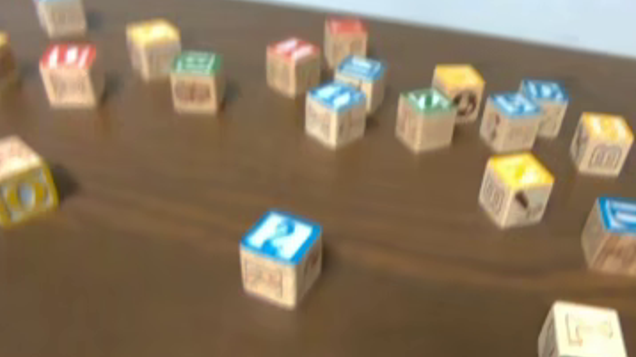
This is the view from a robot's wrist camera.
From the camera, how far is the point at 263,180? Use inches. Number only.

14.4

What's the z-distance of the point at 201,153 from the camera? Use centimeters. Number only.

38.8

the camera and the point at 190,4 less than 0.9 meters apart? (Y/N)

Y.

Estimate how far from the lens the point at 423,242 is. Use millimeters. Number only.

323

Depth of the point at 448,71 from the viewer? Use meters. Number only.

0.429

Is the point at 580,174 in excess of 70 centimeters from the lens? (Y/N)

N.

